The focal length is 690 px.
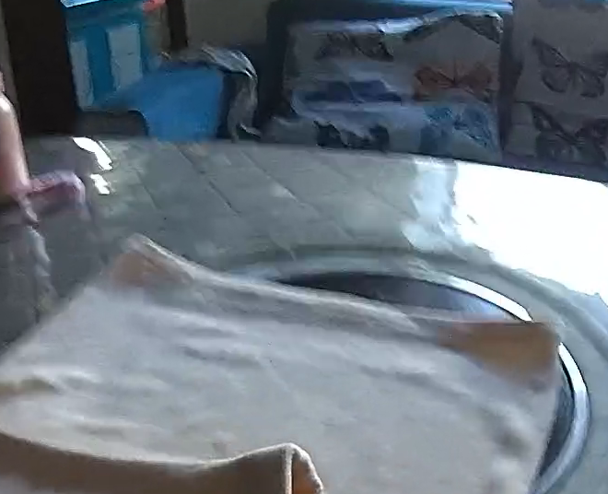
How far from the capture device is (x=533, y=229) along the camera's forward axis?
0.50 m

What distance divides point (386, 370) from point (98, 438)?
149 mm

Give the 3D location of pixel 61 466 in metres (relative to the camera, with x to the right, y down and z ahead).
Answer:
(-0.098, 0.086, 0.253)

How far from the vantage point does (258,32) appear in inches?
86.60

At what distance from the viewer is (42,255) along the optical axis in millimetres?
501

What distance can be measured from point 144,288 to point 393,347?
0.540 ft

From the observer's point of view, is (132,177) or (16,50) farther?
(16,50)

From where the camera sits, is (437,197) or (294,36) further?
(294,36)

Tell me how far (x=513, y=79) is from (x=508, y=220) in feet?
4.43

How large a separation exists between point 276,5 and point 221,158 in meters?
1.50

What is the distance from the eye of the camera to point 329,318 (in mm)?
395

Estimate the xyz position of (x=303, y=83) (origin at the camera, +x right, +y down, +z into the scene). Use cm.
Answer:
(0.1, -46.3, 190.1)

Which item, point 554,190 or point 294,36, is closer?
point 554,190

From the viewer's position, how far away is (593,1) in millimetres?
1601

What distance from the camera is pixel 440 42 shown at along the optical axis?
1770 millimetres

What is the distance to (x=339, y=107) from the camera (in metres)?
1.79

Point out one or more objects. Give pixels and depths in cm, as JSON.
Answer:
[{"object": "dark round inset", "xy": [461, 299], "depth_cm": 41.5}, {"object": "garment", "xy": [239, 387], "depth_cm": 33.9}]

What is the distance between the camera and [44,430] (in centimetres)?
30.7
